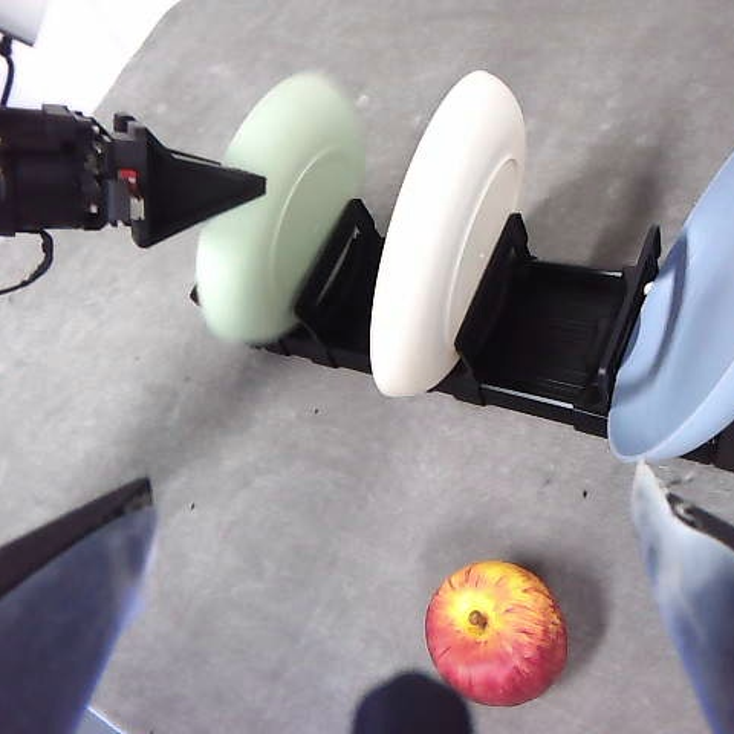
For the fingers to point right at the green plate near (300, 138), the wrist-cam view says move up.
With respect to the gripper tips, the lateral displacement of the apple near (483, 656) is 1.0 centimetres to the right.
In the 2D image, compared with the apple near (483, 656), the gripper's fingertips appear higher.
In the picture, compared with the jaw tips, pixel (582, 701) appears lower.
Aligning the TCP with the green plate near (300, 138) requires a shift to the left.
